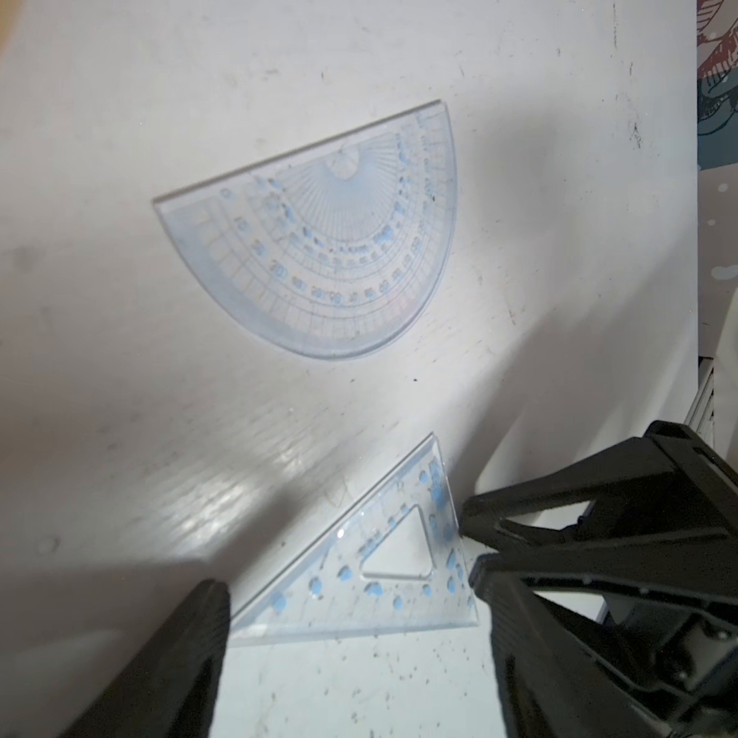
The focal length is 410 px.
Prompt: Is the gripper's aim off the bluish protractor at (312,239) by no more than 40 mm? True or false?
Response: False.

Prompt: How deep is the bluish protractor at (312,239) relative to the fingertips, in the gripper's pointing direction (mm)? Roughly is fine. Leave out the unit.
Response: 50

